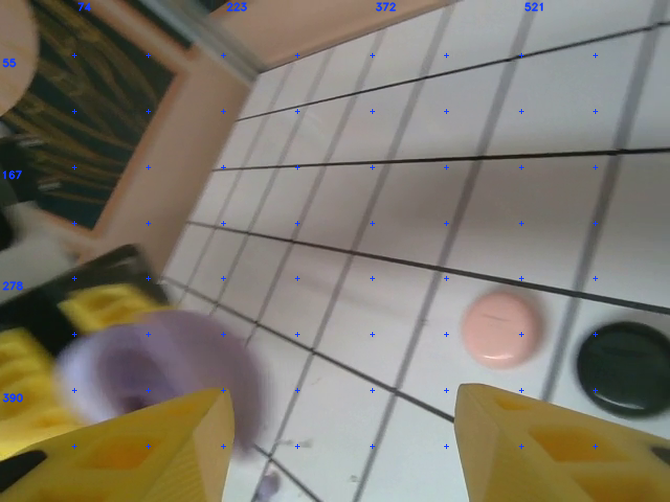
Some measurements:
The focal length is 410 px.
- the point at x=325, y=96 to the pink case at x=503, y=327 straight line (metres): 0.412
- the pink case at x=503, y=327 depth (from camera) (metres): 0.255
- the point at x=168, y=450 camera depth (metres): 0.064
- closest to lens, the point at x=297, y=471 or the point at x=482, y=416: point at x=482, y=416
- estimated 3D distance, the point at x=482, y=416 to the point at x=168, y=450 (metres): 0.055
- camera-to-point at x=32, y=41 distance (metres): 0.589
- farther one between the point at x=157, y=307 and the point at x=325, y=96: point at x=325, y=96
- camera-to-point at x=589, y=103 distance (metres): 0.295
